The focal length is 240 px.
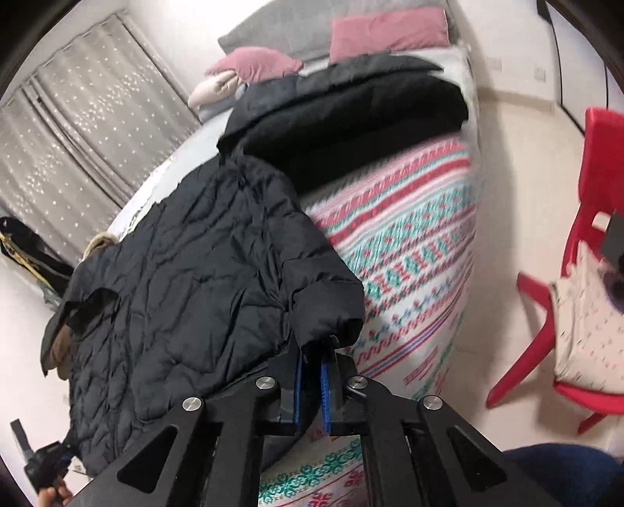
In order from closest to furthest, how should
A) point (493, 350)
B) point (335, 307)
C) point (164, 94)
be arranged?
point (335, 307) → point (493, 350) → point (164, 94)

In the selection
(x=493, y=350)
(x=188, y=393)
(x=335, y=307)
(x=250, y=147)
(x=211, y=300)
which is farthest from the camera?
(x=493, y=350)

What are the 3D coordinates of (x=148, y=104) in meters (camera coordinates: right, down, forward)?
(-1.734, -1.779, 1.620)

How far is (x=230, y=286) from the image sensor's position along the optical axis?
0.180 metres

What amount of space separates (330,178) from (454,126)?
19.6 centimetres

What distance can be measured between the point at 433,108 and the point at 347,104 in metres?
0.119

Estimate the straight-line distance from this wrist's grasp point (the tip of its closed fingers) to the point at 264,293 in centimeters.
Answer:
5.2

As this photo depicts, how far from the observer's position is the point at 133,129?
160.9 centimetres

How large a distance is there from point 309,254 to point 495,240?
678mm

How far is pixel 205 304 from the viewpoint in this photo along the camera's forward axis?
0.183 metres

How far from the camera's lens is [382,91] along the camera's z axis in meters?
0.218

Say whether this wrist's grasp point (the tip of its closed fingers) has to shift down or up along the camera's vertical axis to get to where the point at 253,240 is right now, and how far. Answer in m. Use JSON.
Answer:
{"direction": "up", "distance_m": 0.064}

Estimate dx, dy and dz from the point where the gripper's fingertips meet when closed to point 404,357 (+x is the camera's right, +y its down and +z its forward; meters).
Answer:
(0.059, 0.018, 0.013)

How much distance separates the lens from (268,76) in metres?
1.182

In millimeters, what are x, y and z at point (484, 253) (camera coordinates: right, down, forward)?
(481, -55, 549)

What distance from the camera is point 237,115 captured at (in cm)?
30.2

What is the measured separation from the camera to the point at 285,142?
0.832 ft

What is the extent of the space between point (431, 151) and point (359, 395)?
0.266 metres

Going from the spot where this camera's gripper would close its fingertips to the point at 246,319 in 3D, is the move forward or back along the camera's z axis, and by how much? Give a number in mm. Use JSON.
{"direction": "forward", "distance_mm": 27}

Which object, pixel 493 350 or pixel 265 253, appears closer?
pixel 265 253

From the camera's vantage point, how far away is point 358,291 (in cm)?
11.7

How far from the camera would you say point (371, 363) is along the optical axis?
0.469ft

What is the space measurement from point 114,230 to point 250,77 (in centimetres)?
125.8

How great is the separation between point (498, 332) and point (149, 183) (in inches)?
63.55

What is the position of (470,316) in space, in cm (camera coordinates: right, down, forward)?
(38.7, 10.5, 49.5)

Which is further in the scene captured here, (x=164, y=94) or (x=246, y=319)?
(x=164, y=94)
